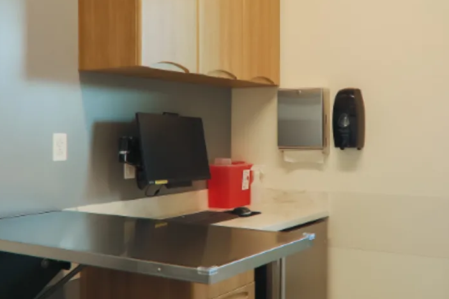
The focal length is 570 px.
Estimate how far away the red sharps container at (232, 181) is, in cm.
324.0
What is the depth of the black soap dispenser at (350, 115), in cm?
313.3
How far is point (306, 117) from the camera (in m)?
3.283
